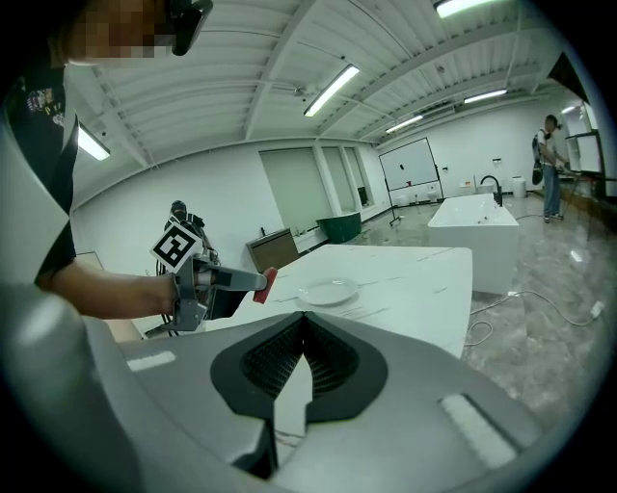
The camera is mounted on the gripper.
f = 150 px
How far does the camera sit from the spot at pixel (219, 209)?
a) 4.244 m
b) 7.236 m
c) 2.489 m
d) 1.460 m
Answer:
c
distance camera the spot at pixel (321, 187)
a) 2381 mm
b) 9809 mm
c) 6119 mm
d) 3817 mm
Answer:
d
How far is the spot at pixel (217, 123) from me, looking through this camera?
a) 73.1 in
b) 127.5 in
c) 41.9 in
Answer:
a
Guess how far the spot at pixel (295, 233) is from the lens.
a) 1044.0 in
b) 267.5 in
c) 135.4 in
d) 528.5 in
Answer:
c
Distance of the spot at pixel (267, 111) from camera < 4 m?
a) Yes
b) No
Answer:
a
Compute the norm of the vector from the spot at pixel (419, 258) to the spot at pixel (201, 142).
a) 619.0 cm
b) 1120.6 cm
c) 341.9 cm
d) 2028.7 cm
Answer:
c
